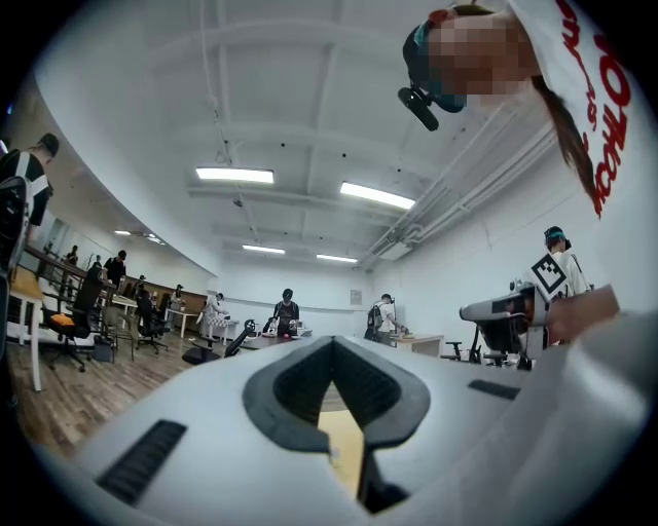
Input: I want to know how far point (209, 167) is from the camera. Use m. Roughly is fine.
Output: 1.6 metres
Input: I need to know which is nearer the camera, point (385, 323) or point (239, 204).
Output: Point (239, 204)
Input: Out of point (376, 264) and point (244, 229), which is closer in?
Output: Point (244, 229)
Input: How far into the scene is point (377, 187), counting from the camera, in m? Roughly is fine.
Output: 2.9 metres
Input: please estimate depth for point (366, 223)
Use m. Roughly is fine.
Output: 3.9 metres
